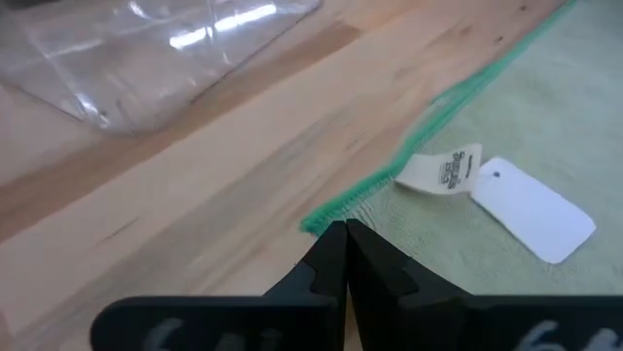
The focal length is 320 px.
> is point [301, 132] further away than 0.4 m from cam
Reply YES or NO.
NO
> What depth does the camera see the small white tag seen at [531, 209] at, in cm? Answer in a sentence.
In this image, the depth of the small white tag seen at [531, 209] is roughly 15.3 cm.
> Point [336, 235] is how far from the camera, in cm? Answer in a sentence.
In this image, the depth of point [336, 235] is roughly 9.0 cm.
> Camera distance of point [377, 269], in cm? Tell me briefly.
The range from the camera to point [377, 269] is 6.9 cm.
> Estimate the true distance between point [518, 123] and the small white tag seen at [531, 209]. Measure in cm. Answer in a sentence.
The actual distance between point [518, 123] and the small white tag seen at [531, 209] is close to 6.7 cm.
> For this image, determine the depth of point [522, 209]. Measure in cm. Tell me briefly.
Point [522, 209] appears at a camera distance of 15.3 cm.
